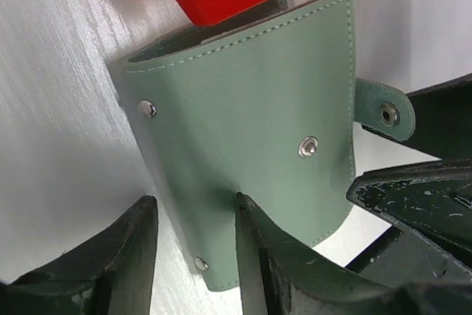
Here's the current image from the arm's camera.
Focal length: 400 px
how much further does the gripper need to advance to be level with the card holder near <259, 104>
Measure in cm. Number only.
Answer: 2
